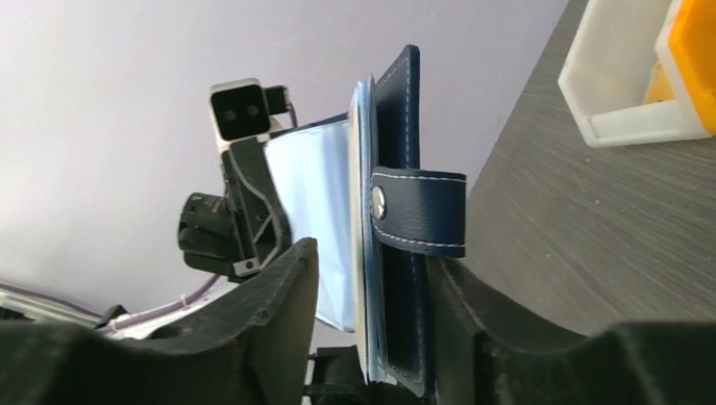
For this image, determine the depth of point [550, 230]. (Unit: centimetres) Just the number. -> 44.6
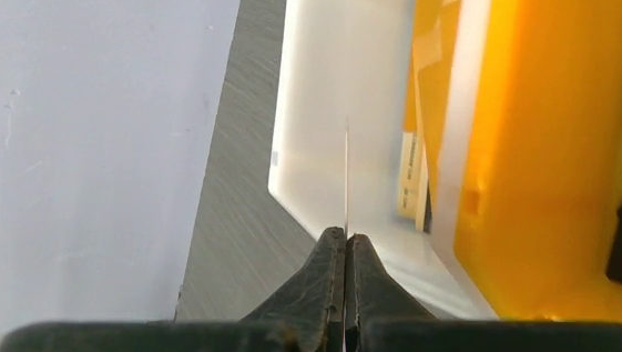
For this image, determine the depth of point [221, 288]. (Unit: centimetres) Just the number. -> 47.5
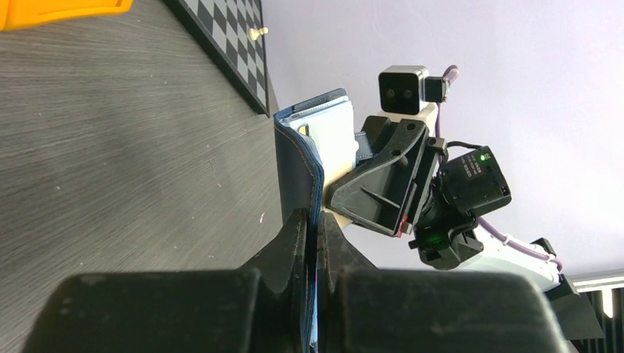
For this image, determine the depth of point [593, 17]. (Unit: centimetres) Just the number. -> 66.3
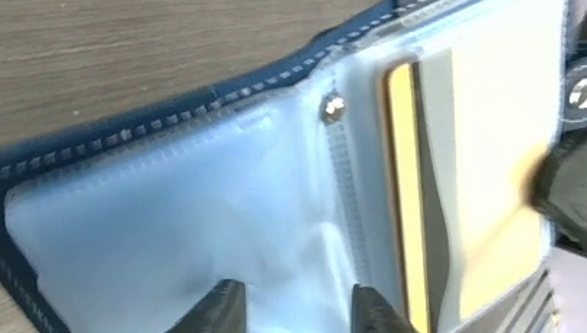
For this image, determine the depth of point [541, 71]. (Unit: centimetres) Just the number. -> 16.1
